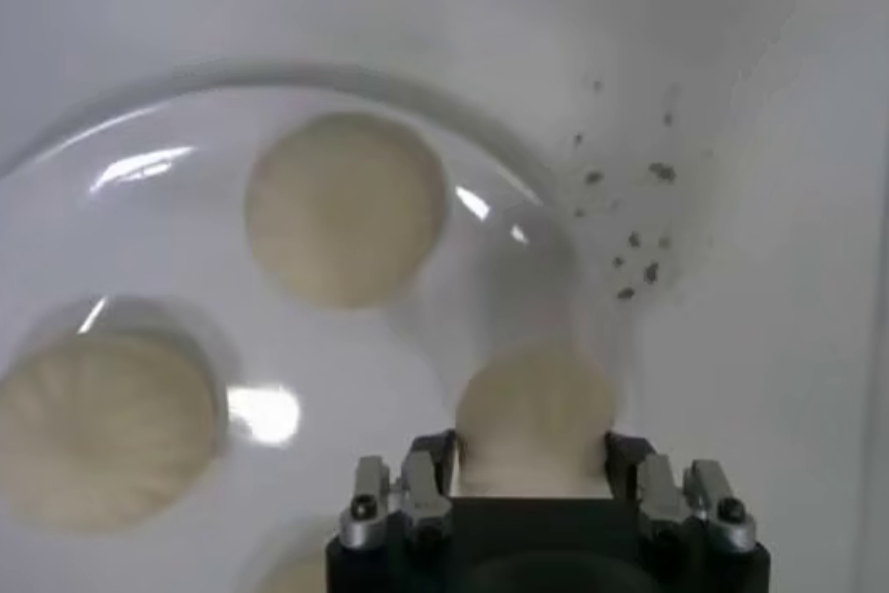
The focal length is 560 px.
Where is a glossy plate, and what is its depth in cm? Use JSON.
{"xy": [102, 246], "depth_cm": 23.5}
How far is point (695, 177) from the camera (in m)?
0.314
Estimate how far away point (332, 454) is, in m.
0.268
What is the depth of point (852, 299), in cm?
33.7
